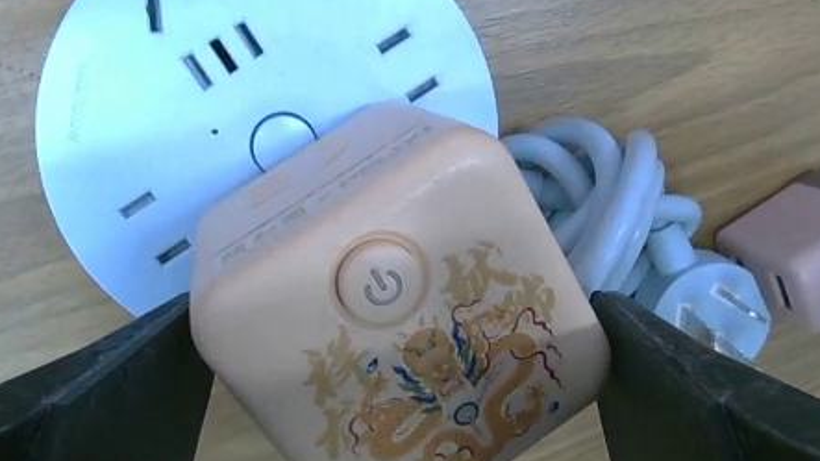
For a robot that picked up the power button, which way would it carry it to reach the round white plastic socket disc, left or right in the frame? left
In the image, to move the power button to the round white plastic socket disc, is the direction down or up? up
If the gripper moves 2 centimetres forward, will its fingertips overshoot the round white plastic socket disc? Yes or no? No
